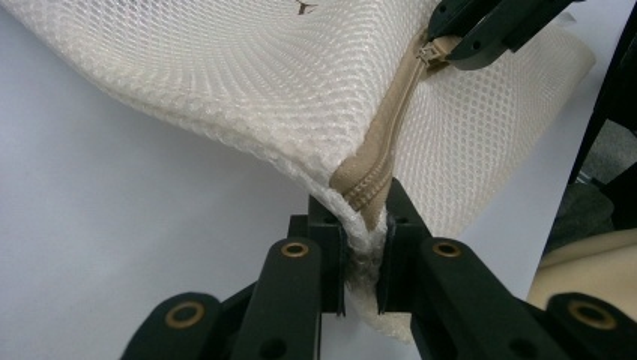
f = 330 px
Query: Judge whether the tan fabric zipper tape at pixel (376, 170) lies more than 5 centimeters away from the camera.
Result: Yes
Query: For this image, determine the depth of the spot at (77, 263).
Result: The spot at (77, 263) sits about 11.2 centimeters away.
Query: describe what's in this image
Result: Black gripper fingers hold the corner of a white mesh fabric item with a tan zipper, above a pale surface, while another black gripper part is near the zipper's upper end.
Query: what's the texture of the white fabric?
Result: Open mesh with small holes
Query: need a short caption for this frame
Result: Gripper pinching a zipped mesh bag
